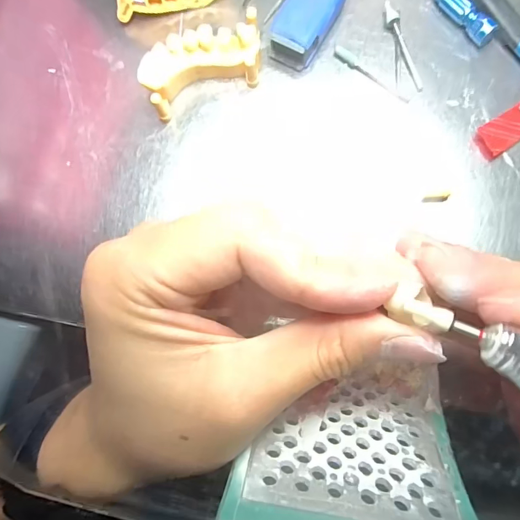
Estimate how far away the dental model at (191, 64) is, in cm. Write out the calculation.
Edge pixels: (138, 81), (259, 31)
Real size ≈ 6.5 cm
Size in the image = √((259 − 138)² + (81 − 31)²) = 131 px
Focal length ≈ 400 px
Distance = focal length × real size ÷ size in the image = 400 × 6.5 ÷ 131 = 19.8 cm
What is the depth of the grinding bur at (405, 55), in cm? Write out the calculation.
Edge pixels: (387, 0), (417, 92)
Real size ≈ 4.9 cm
Size in the image = √((417 − 387)² + (92 − 0)²) = 97 px
Distance = focal length × real size ÷ size in the image = 400 × 4.9 ÷ 97 = 20.2 cm
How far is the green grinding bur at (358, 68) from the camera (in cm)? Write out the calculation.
Edge pixels: (335, 46), (405, 103)
Real size ≈ 4.5 cm
Size in the image = √((405 − 335)² + (103 − 46)²) = 90 px
Distance = focal length × real size ÷ size in the image = 400 × 4.5 ÷ 90 = 20.0 cm
